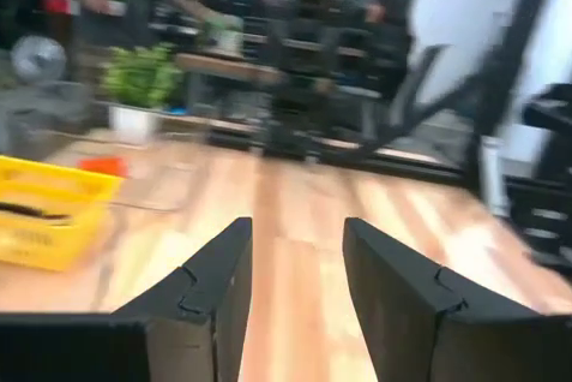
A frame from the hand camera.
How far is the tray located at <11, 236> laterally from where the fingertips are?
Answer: Just about 22.9 centimetres left.
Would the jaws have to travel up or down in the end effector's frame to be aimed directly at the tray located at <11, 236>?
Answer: It's down in the gripper's frame.
